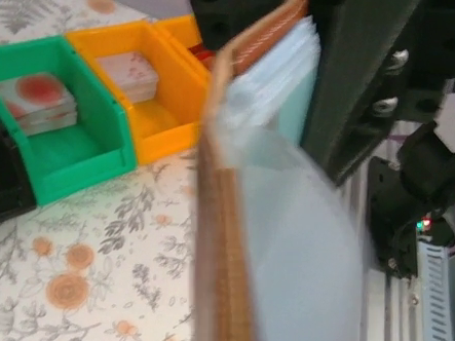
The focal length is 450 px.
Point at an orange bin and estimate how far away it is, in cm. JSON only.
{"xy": [164, 117], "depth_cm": 59.8}
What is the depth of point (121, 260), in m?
0.470
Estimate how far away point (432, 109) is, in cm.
16.2
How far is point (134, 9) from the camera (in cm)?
73.0
